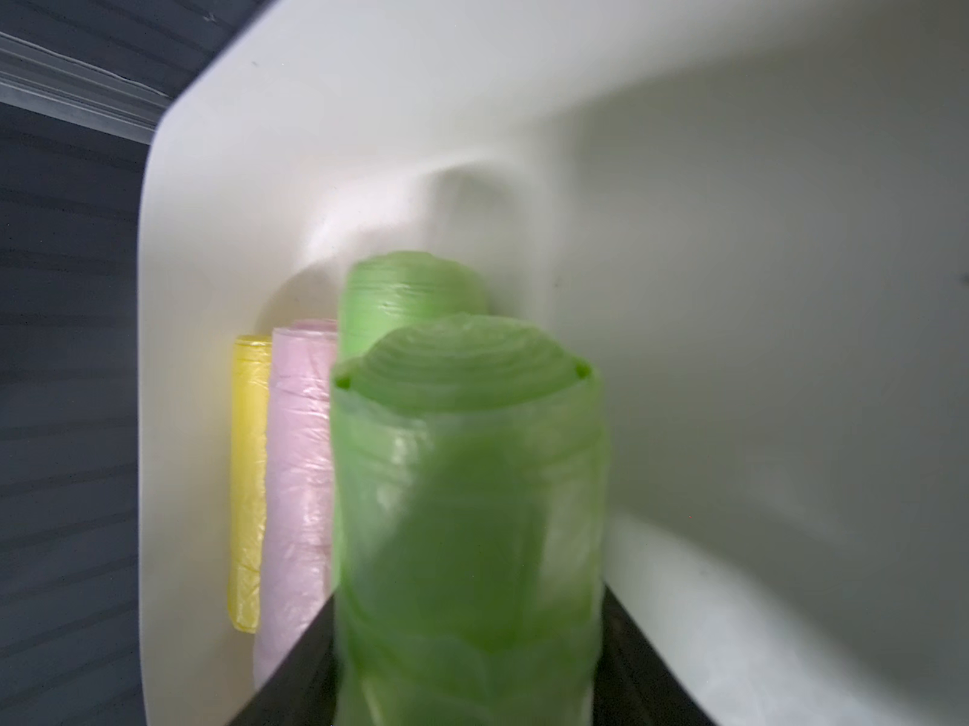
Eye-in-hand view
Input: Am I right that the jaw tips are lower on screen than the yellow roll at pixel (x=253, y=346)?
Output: Yes.
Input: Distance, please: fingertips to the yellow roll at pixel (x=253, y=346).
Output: 139 mm.
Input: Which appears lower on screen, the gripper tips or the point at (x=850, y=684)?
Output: The point at (x=850, y=684).
